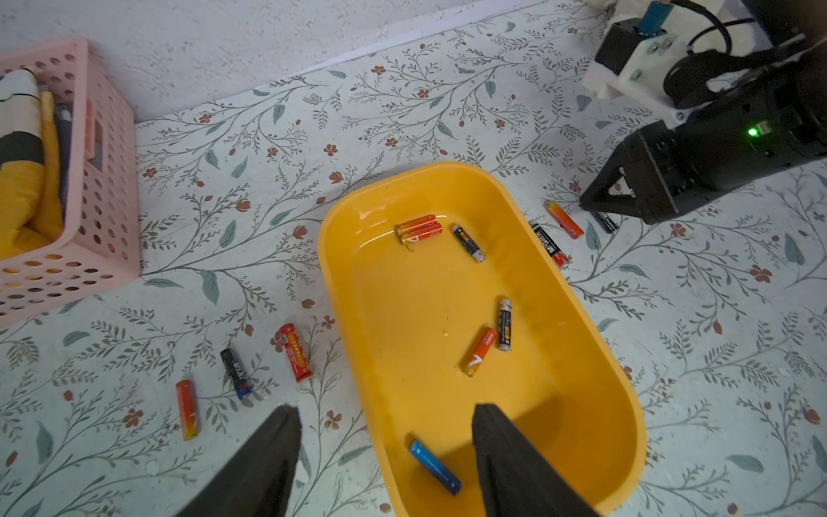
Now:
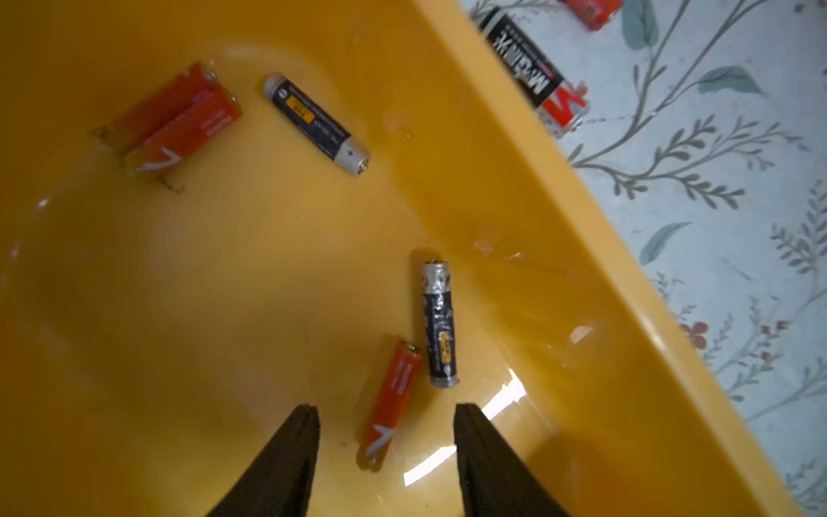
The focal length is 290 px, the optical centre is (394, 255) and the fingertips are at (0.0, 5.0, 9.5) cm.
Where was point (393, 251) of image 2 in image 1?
[490, 293]
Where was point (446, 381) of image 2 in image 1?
[506, 346]
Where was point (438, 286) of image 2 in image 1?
[506, 308]
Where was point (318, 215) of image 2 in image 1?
[462, 272]
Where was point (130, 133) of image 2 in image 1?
[406, 228]
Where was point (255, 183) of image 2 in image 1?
[441, 256]
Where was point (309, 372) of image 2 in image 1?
[447, 329]
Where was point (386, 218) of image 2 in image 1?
[488, 280]
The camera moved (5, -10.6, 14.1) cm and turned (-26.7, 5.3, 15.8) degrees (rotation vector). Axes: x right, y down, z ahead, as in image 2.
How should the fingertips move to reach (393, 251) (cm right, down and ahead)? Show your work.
In image 1: (490, 293)
Lens distortion: small
Without the rotation = (490, 293) rotated by (26.7, -5.3, -15.8) degrees = (454, 130)
Parallax in y = 130 - 251 = -121 px
Pixels from centre = 130 - 255 = -125 px
Depth = (focal length * move down - pixels from centre * move ahead) / parallax = (290 * (-10.6) - (-125) * 14.1) / (-121) = (-3074 - (-1762.5)) / (-121) = -1311.5 / (-121) = 10.8 cm
Right of the camera = (x - centre x) * depth / focal length = (393 - 394) * 10.8 / 290 = 0.0 cm
Down from the camera = (y - centre y) * depth / focal length = (251 - 255) * 10.8 / 290 = -0.1 cm
Offset = (right, down, depth) - fingertips = (0.0, -0.1, 10.8) - (0.0, 5.0, 9.5) = (0.0, -5.1, 1.3) cm
If I closed now, would that point be between the fingertips? no
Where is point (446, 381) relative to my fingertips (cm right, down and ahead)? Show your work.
In image 1: (506, 346)
Lens distortion: small
Without the rotation = (506, 346) rotated by (26.7, -5.3, -15.8) degrees = (476, 180)
Parallax in y = 180 - 381 = -201 px
Pixels from centre = 180 - 255 = -75 px
Depth = (focal length * move down - pixels from centre * move ahead) / parallax = (290 * (-10.6) - (-75) * 14.1) / (-201) = (-3074 - (-1057.5)) / (-201) = -2016.5 / (-201) = 10.0 cm
Right of the camera: about 1.8 cm
Down from the camera: about 4.1 cm
Offset = (right, down, depth) - fingertips = (1.8, 4.1, 10.0) - (0.0, 5.0, 9.5) = (1.8, -0.9, 0.5) cm
If I closed now, would that point be between the fingertips? maybe
